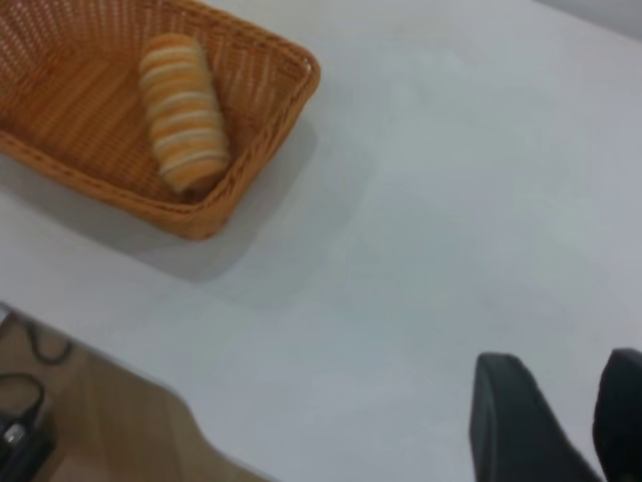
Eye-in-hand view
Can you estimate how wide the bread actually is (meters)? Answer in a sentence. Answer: My estimate is 0.060 meters.
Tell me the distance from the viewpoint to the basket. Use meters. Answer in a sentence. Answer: The depth is 0.566 meters.
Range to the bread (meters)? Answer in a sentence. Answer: I'd estimate 0.503 meters.
